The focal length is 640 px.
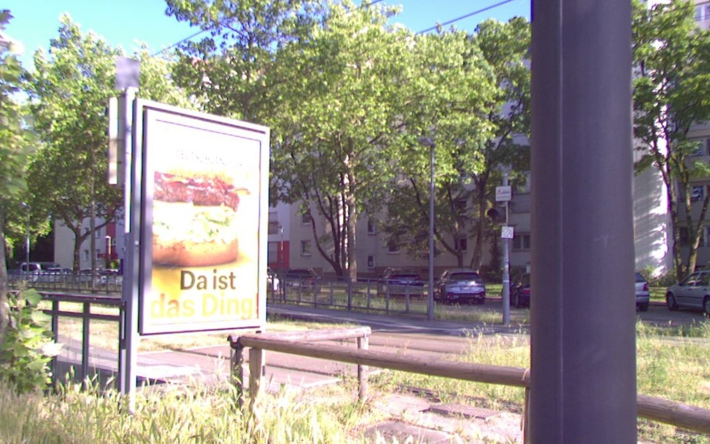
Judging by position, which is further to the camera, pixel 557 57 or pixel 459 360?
pixel 459 360

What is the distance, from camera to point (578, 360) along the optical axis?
9240mm

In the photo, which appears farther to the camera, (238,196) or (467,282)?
(467,282)

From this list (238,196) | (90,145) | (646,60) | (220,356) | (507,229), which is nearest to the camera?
(646,60)

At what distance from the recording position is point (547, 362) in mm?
8587

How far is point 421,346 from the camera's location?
11437 millimetres

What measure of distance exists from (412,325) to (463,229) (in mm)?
31000

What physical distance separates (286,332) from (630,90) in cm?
370

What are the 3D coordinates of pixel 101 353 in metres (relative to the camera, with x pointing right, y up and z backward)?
(-4.09, -2.06, -10.12)

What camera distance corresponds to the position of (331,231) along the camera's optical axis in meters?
51.4

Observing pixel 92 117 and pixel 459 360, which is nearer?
pixel 459 360

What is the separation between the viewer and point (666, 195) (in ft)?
125

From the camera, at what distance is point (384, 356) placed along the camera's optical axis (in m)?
9.96

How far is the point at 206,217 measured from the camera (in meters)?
5.83

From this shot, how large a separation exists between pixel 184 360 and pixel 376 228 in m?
39.4

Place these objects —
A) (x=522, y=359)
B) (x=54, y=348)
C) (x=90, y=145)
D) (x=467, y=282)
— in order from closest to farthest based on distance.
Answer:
1. (x=54, y=348)
2. (x=522, y=359)
3. (x=467, y=282)
4. (x=90, y=145)

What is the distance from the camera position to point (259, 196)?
625 centimetres

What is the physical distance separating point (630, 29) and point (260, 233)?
4600mm

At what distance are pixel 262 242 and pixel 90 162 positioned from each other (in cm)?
3100

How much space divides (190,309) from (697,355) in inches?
319

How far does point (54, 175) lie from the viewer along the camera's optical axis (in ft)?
120

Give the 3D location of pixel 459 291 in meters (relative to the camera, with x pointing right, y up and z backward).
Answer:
(4.20, -2.73, -25.60)

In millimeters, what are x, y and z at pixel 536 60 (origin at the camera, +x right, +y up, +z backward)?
(593, 509, -2112)
